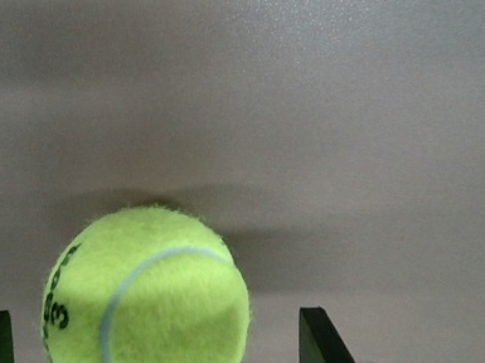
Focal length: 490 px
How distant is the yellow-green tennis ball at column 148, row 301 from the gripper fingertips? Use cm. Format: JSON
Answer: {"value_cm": 2.9}
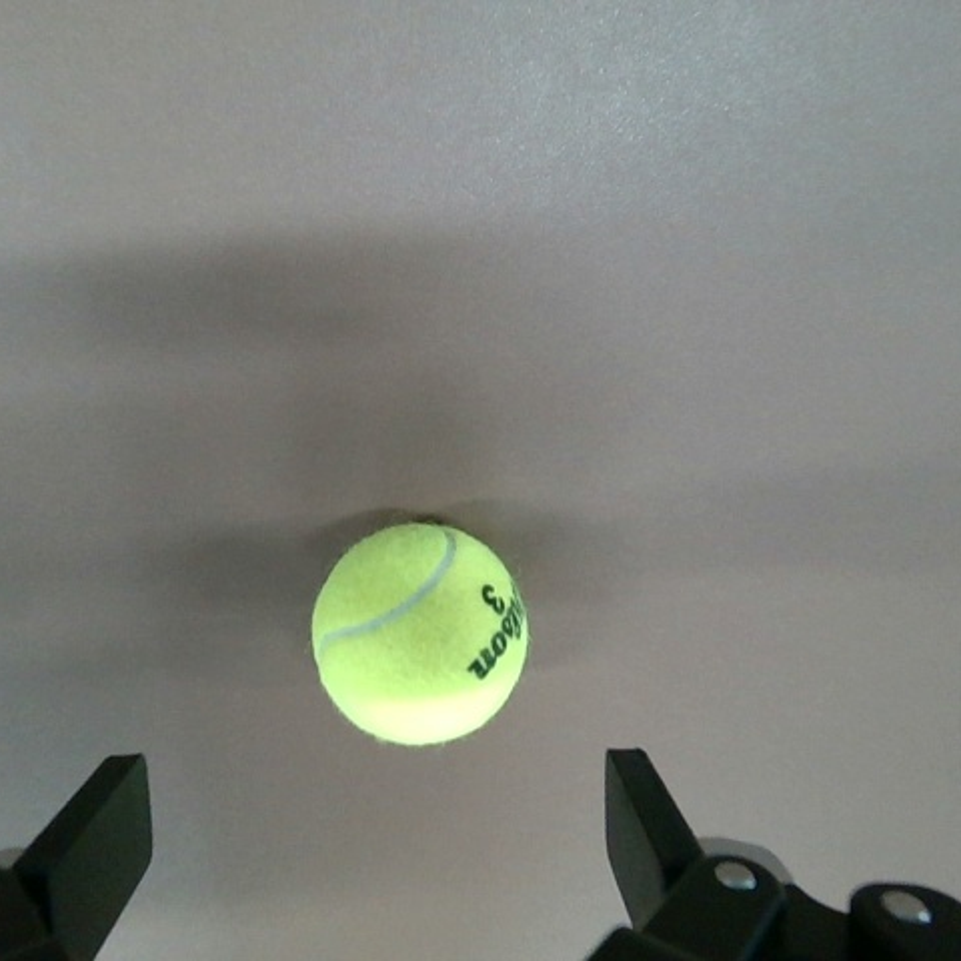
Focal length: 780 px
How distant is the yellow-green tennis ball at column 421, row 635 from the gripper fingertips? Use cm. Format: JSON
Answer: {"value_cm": 6.0}
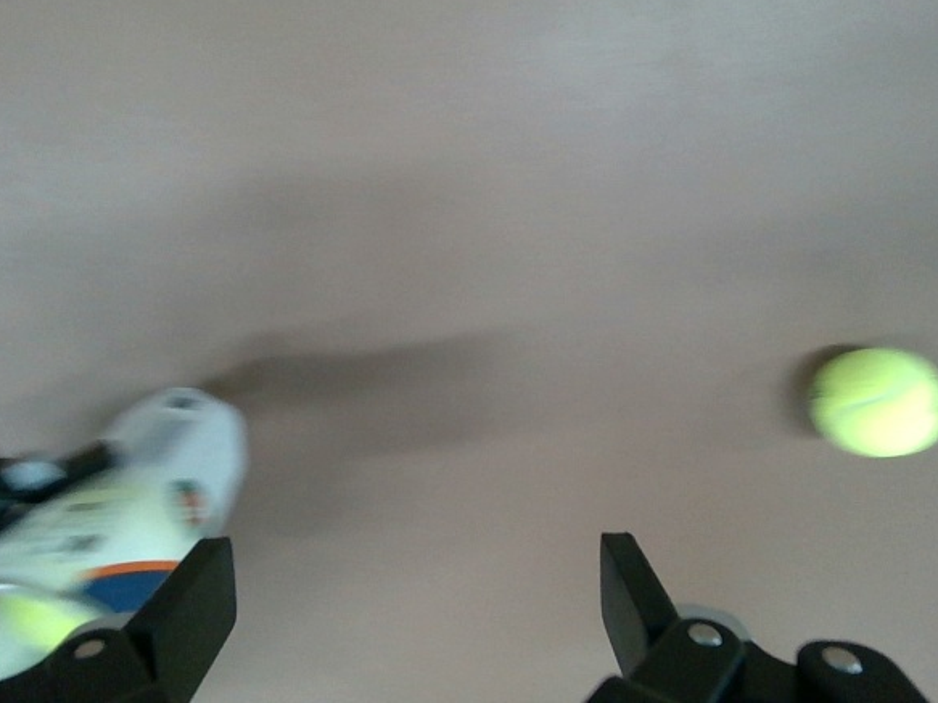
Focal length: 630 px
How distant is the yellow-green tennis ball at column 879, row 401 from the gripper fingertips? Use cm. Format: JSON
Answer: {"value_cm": 33.6}
